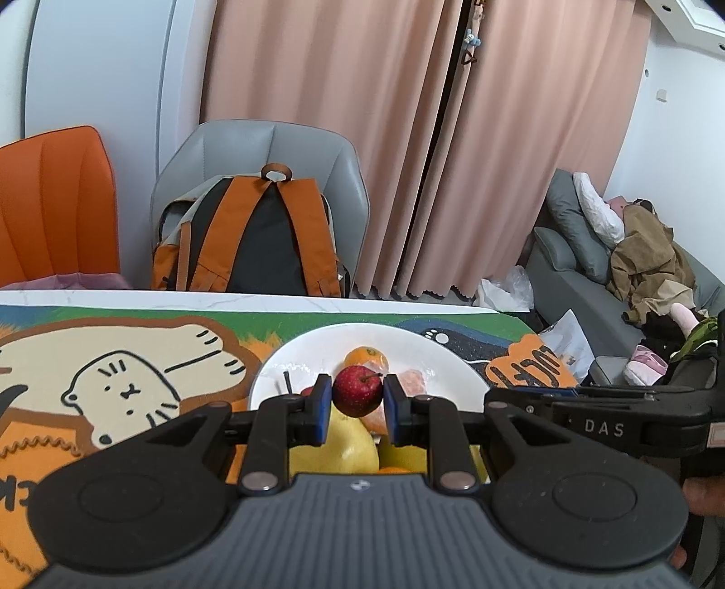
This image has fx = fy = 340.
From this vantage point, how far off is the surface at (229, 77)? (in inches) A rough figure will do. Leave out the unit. 39
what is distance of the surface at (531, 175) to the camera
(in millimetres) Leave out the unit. 1581
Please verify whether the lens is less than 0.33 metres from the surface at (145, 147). no
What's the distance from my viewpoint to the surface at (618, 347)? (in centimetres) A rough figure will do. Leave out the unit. 120
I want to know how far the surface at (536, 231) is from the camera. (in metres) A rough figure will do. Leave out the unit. 1.78
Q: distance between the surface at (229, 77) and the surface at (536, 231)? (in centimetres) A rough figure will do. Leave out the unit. 179
